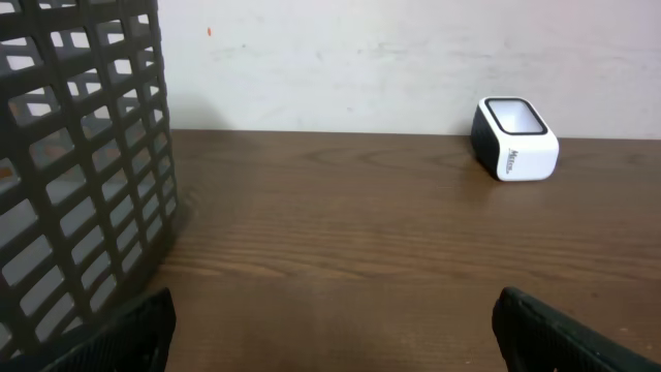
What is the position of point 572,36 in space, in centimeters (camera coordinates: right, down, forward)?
(36.7, -23.0, 50.8)

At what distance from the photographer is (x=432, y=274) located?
323mm

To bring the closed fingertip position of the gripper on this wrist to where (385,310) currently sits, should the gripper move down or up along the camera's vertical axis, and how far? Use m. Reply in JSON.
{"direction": "down", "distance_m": 0.072}

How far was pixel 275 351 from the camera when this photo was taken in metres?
0.253

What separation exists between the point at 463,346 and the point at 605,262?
0.201 metres

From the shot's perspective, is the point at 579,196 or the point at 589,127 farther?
the point at 589,127

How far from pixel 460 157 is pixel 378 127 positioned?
0.146m

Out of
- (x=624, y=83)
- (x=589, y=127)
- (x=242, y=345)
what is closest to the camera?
(x=242, y=345)

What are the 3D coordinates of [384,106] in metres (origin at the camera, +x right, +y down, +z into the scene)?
(0.088, -0.135, 0.568)

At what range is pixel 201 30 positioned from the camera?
1.676 feet

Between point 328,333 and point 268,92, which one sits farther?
point 268,92

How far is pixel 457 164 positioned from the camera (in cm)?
50.9

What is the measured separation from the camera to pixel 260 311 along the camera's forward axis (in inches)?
11.16

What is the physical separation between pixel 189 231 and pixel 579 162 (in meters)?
0.574

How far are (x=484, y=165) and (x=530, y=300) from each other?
1.526ft

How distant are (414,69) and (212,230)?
15.39 inches

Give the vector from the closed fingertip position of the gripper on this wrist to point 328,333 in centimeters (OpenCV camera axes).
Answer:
(-0.2, 8.3, 17.2)

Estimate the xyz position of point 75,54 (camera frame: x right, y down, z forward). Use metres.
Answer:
(-0.141, -0.073, 0.183)

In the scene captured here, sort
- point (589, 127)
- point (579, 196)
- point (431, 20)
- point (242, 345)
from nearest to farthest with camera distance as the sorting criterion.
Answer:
1. point (242, 345)
2. point (579, 196)
3. point (431, 20)
4. point (589, 127)

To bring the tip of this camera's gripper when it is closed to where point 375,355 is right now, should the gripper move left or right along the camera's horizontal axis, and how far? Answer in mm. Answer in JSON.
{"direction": "right", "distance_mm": 33}

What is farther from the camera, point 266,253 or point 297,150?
point 297,150

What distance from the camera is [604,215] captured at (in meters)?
0.408

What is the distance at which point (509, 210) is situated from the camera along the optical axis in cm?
41.4

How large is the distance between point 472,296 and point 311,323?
147 mm

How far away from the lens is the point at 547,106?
565 millimetres

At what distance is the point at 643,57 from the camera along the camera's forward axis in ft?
1.714

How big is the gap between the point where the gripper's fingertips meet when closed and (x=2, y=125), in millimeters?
164
